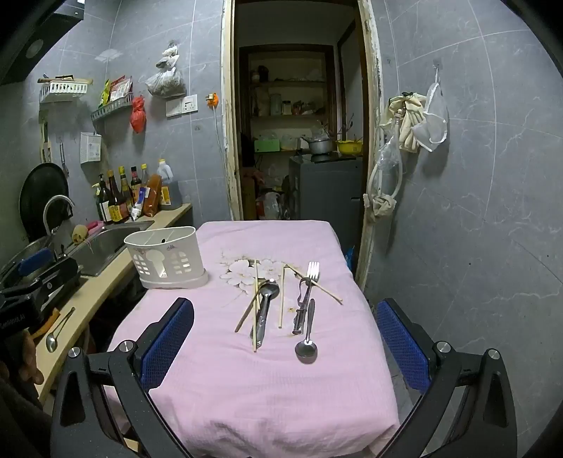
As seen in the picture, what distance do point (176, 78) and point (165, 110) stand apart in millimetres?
181

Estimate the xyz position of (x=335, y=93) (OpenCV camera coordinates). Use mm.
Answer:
(524, -1440, 1777)

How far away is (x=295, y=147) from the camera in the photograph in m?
2.079

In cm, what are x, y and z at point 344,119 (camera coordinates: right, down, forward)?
(59.9, -115.1, 182.7)

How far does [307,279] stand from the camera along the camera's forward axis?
460mm

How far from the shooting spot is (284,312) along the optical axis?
0.386 meters

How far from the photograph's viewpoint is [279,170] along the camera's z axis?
7.221 ft

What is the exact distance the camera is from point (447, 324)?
1.905ft

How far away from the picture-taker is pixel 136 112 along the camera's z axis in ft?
2.444

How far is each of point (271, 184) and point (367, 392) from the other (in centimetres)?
214.6

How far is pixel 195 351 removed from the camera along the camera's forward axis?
29.7 cm

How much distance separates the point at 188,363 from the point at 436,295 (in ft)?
2.802

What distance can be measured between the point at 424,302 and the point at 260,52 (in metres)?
2.475

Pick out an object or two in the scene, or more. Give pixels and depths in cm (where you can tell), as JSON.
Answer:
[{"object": "counter", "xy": [92, 299]}, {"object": "pot", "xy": [320, 145], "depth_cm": 154.9}]

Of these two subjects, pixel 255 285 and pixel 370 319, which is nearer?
pixel 370 319

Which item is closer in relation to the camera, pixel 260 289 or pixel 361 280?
pixel 260 289

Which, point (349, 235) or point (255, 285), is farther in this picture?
point (349, 235)

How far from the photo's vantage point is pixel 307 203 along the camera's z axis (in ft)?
4.669
